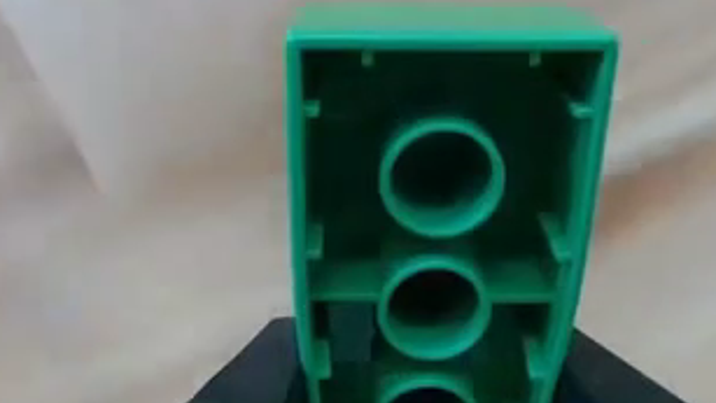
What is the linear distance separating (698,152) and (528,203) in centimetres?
8.9

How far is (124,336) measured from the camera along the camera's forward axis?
172mm

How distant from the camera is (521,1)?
0.15 meters

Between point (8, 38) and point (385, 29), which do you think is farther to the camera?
point (8, 38)

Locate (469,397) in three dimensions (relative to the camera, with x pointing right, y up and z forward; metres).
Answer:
(0.014, -0.024, 0.092)

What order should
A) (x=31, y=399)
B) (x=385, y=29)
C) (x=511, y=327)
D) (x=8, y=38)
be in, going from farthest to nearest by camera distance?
(x=31, y=399), (x=8, y=38), (x=511, y=327), (x=385, y=29)

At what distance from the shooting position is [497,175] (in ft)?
0.25

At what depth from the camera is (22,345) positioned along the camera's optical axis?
172mm

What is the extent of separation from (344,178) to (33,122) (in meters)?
0.10

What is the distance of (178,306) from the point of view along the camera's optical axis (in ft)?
0.56

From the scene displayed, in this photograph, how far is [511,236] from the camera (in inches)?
3.50

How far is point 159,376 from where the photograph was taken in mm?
175

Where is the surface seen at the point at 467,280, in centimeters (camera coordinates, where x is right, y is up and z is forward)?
(1.2, -0.9, 8.2)

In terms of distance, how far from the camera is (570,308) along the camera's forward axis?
8.2cm

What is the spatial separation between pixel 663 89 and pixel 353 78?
9.7 cm

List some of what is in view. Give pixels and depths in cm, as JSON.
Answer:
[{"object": "green block", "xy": [446, 264], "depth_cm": 8.2}]

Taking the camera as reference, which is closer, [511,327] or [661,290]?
[511,327]
